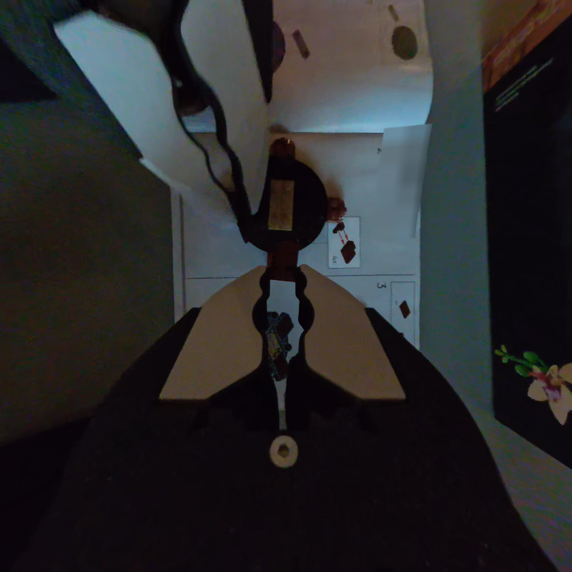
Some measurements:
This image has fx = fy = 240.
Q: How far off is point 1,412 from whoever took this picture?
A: 16.9 cm
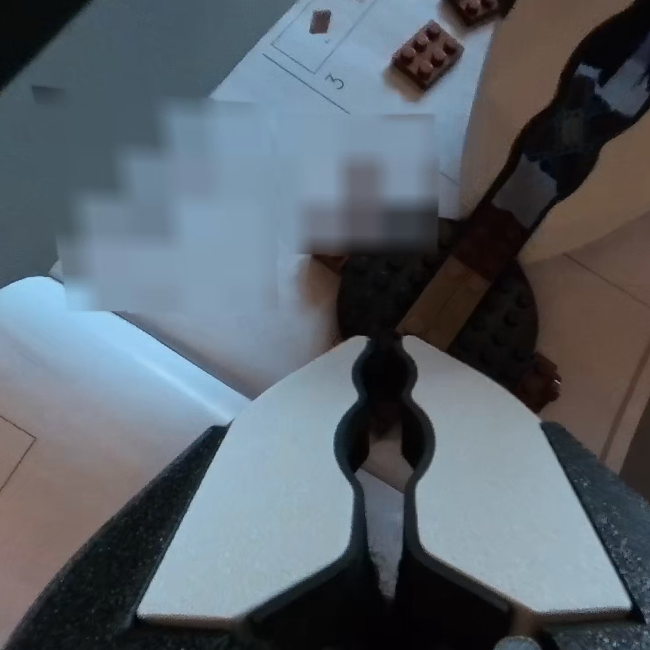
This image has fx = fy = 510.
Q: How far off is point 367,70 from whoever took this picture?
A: 19.1 cm
